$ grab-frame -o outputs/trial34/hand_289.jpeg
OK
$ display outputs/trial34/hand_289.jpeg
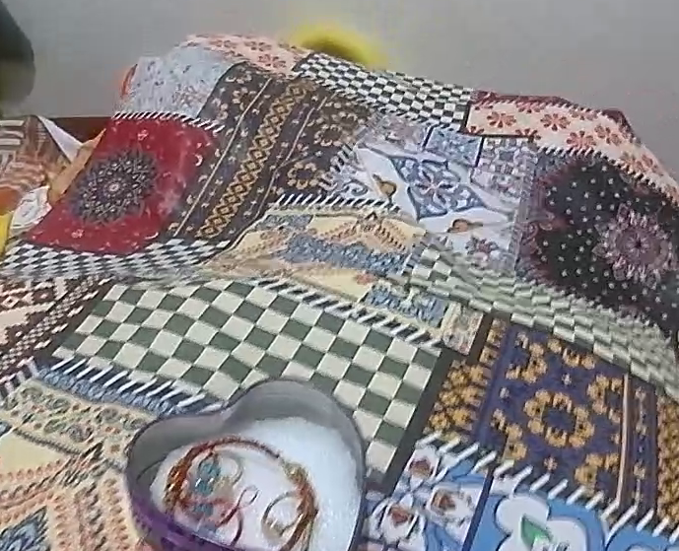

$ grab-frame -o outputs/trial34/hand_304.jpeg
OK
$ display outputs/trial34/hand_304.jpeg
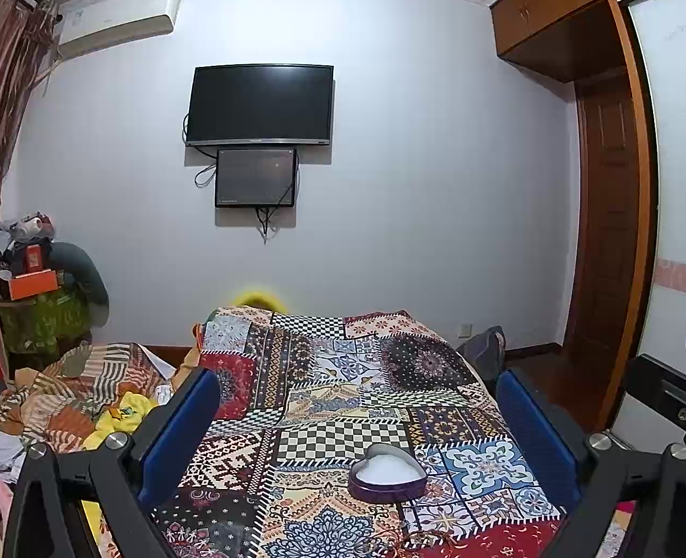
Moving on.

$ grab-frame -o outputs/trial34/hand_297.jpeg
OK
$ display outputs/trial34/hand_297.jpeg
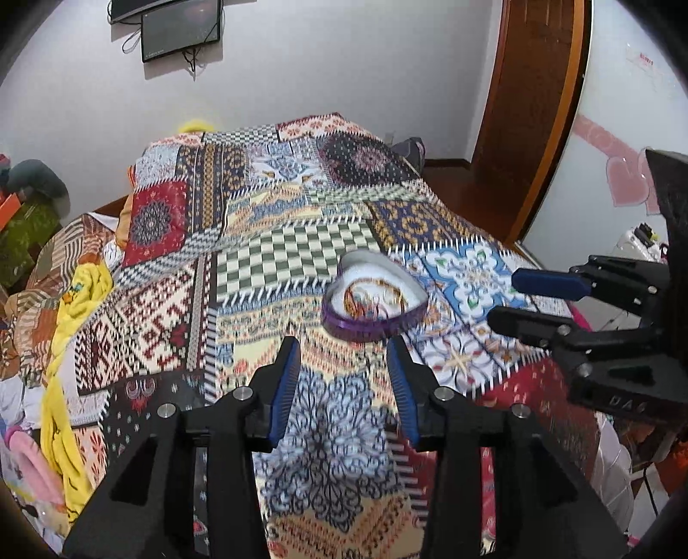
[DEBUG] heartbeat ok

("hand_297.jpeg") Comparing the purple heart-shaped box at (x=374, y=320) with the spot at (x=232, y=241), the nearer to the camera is the purple heart-shaped box at (x=374, y=320).
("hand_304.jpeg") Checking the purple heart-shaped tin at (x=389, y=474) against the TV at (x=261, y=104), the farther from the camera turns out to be the TV.
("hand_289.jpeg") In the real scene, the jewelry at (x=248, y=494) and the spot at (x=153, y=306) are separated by 159 mm, point to point.
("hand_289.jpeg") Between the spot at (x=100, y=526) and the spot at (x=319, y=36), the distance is 1432 mm.
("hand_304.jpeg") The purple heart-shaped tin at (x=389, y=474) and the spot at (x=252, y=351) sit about 556 mm from each other.
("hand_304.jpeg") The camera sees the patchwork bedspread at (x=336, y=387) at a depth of 754 mm.
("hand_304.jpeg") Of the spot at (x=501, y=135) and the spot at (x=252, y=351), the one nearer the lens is the spot at (x=252, y=351).
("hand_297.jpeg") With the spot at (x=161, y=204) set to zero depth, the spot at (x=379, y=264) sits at -195 mm.
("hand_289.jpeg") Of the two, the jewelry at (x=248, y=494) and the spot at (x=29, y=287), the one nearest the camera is the jewelry at (x=248, y=494).
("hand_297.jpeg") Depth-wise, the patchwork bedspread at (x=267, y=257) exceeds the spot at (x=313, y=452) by 128 mm.
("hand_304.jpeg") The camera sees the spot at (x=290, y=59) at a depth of 1473 mm.
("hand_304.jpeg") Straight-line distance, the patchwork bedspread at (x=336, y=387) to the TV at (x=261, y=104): 1364 mm.
